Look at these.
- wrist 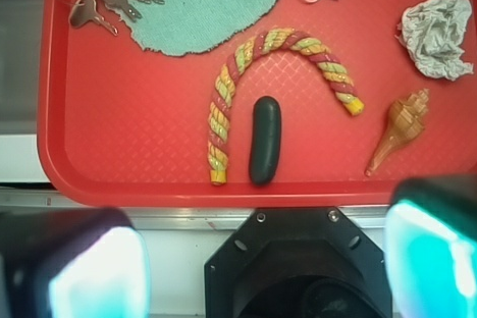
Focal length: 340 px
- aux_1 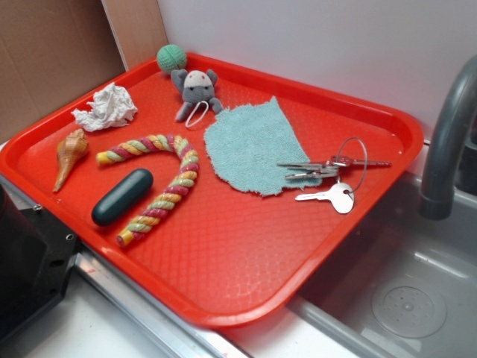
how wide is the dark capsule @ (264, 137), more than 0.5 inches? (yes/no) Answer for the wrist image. yes
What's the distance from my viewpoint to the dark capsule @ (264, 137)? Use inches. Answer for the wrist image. 11.3 inches
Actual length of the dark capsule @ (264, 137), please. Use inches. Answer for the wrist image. 2.9 inches
